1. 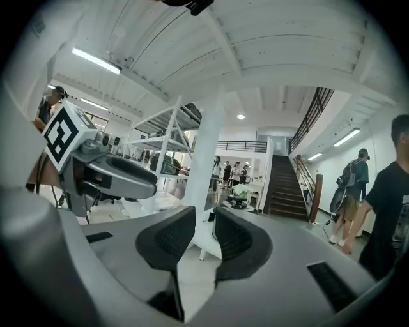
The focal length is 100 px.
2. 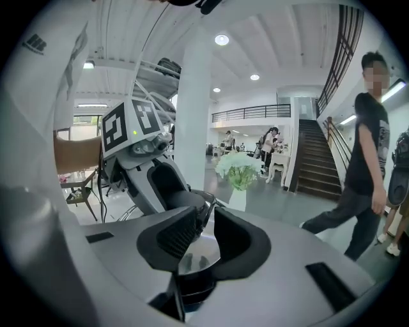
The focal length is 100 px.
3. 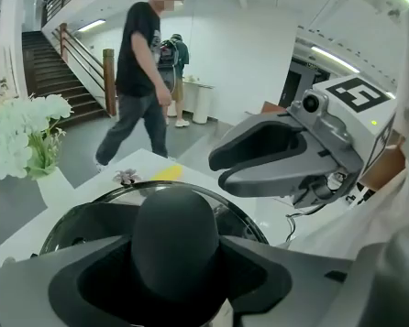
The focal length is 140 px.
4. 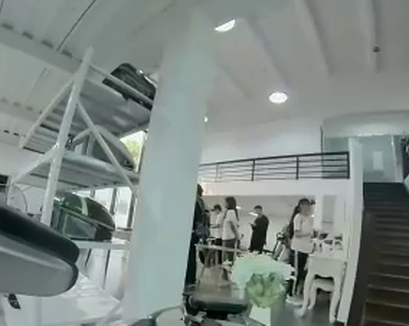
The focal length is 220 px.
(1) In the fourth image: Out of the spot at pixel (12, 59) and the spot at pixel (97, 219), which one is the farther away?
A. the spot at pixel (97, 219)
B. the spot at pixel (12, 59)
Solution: B
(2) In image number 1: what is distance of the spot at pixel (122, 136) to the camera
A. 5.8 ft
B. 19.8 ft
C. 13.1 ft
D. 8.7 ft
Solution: C
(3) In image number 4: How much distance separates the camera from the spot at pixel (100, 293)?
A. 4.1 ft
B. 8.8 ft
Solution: A
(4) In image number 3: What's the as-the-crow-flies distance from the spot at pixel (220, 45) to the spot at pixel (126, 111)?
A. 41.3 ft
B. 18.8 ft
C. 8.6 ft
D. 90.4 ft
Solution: C
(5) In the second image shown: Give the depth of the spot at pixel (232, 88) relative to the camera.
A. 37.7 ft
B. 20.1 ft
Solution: B
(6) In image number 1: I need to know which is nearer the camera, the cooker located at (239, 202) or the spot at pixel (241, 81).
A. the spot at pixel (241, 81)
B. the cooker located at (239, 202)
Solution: B
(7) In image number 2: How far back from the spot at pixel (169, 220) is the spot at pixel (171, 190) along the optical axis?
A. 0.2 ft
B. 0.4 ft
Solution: B
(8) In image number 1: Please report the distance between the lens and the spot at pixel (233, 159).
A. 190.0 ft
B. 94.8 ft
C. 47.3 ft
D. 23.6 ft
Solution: D
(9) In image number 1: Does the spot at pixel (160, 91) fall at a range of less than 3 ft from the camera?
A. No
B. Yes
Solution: A
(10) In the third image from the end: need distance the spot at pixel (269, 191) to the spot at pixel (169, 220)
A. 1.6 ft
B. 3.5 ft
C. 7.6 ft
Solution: C
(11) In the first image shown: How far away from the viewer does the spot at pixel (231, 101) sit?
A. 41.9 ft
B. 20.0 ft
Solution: B
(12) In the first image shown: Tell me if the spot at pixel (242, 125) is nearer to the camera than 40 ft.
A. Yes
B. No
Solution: A
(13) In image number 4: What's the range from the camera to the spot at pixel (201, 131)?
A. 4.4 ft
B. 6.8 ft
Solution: A
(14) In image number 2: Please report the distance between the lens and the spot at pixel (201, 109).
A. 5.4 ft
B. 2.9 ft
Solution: B
